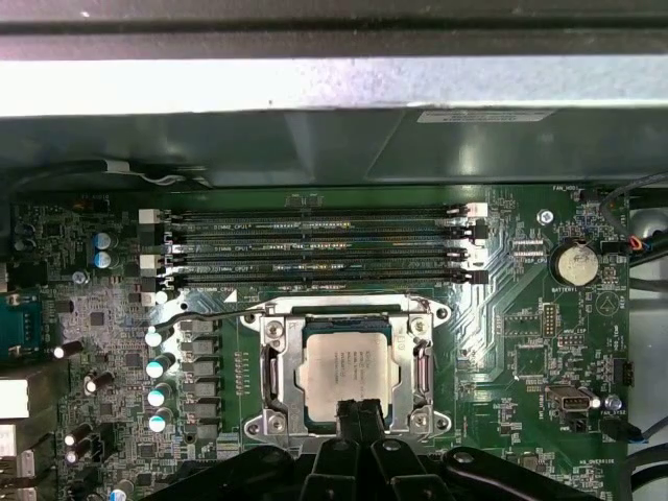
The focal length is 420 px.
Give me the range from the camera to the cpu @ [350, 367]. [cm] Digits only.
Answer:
19.8
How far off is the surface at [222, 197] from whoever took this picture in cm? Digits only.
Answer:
20.2
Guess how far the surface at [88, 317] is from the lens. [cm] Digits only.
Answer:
20.3
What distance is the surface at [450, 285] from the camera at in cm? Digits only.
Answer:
20.6
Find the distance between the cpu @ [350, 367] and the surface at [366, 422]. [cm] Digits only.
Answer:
6.5
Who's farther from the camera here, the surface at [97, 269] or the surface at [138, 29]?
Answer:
surface at [97, 269]
